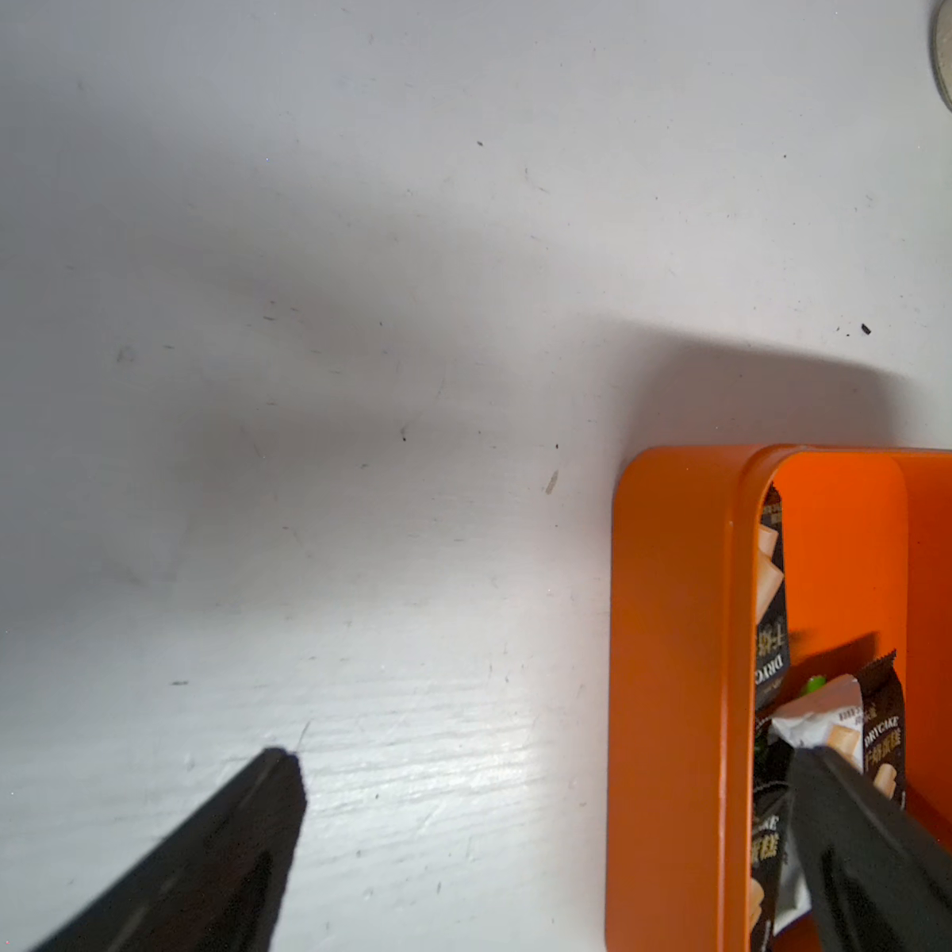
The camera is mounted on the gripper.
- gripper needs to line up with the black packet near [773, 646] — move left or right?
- Right
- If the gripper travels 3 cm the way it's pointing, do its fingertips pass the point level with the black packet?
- No
